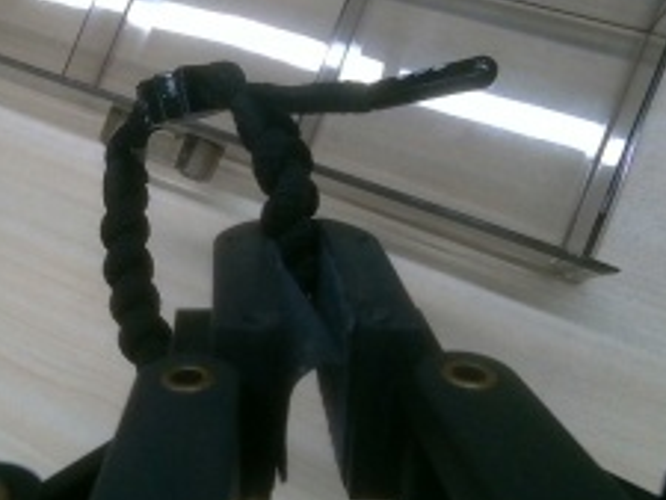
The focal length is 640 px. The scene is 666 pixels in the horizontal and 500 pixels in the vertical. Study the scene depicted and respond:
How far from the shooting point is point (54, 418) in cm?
18.3

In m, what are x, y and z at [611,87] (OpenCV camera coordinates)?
(0.071, -0.042, 0.178)

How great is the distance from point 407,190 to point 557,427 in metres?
0.117

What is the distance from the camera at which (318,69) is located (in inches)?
7.37

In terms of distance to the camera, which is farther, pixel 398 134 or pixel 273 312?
pixel 398 134

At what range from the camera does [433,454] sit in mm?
68

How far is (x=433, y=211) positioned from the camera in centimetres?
17.4

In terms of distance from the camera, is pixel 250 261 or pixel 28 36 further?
pixel 28 36

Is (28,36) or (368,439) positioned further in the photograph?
(28,36)

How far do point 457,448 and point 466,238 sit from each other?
11.7cm

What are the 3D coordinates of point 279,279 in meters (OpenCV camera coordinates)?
(-0.008, 0.004, 0.089)

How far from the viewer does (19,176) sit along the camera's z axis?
0.194 meters

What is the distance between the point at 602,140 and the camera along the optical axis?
0.579 feet

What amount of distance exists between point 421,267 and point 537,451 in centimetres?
11.5

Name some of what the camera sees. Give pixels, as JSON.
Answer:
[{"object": "black braided cord", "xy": [276, 164]}]

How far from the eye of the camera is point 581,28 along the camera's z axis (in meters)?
0.181

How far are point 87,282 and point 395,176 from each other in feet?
0.314

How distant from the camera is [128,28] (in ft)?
0.642
